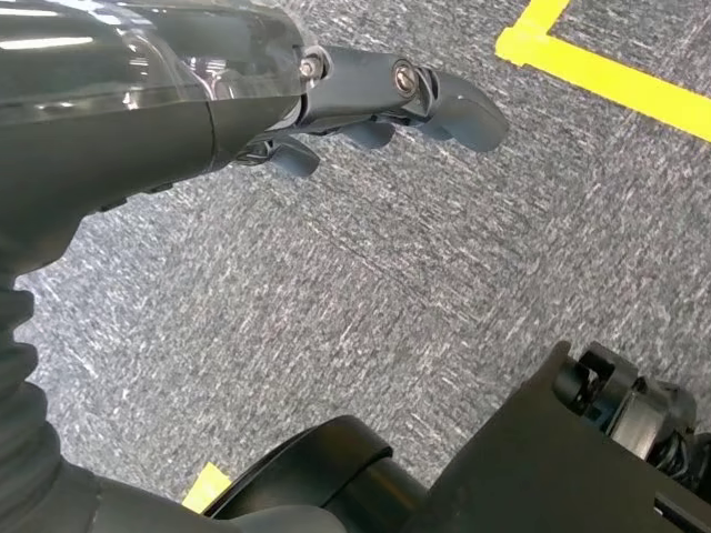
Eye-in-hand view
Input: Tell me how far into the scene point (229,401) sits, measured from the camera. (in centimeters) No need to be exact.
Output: Close to 66cm.
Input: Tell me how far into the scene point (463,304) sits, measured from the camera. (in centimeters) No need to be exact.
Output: Close to 56cm.
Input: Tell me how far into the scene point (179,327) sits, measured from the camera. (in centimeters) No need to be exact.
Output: Close to 70cm.
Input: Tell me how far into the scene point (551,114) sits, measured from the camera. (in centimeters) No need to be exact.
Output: Close to 55cm.
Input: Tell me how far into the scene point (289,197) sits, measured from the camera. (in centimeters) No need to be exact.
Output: Close to 66cm.
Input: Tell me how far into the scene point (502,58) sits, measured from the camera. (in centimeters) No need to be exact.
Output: Close to 58cm.
